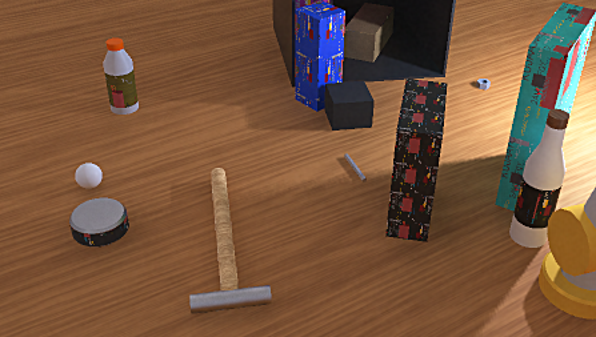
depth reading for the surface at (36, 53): 161.1 cm
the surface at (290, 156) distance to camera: 129.2 cm
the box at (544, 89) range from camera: 102.3 cm
